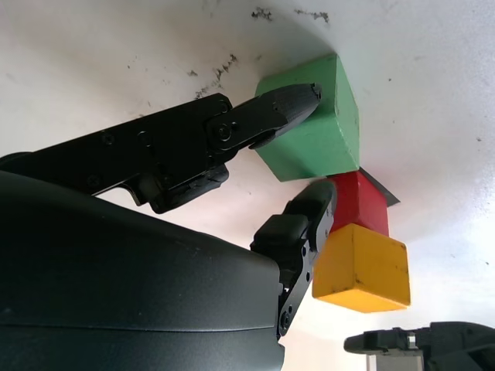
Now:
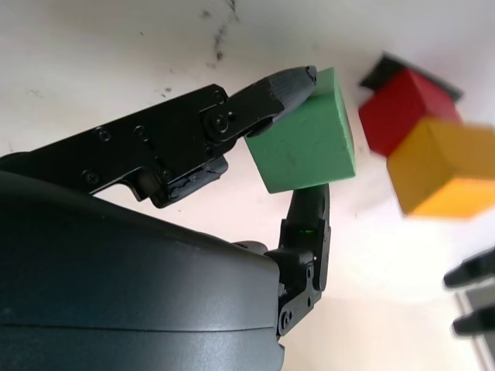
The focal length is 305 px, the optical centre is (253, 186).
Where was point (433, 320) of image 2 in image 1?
[338, 358]
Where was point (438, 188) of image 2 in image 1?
[342, 290]
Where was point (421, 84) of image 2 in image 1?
[363, 190]
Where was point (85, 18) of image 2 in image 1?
[79, 39]
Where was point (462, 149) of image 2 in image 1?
[371, 262]
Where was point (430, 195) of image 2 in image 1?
[334, 292]
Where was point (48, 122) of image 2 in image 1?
[14, 102]
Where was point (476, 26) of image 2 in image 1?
[417, 161]
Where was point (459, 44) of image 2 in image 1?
[401, 167]
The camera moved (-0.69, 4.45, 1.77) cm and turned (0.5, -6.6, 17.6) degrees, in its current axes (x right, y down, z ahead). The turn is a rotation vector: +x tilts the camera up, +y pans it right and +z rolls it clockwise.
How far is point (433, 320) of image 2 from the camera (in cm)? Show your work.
In image 1: (338, 358)
Lens distortion: small
Corrected for the turn = (338, 358) rotated by (-0.5, 6.6, -17.6) degrees = (429, 329)
Parallax in y = 329 - 320 = 9 px, too small to triangulate
Depth by eye ≈ 120.3 cm
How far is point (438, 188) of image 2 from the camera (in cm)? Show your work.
In image 1: (342, 290)
Lens distortion: small
Corrected for the turn = (342, 290) rotated by (-0.5, 6.6, -17.6) degrees = (411, 259)
Parallax in y = 259 - 188 = 71 px
Pixels from centre = 259 - 186 = 73 px
Depth = (focal length · move down - pixels from centre · move ahead) / parallax = (305 · 4.45 - 73 · 1.77) / 71 = (1357.25 - 129.21) / 71 = 1228.04 / 71 = 17.3 cm
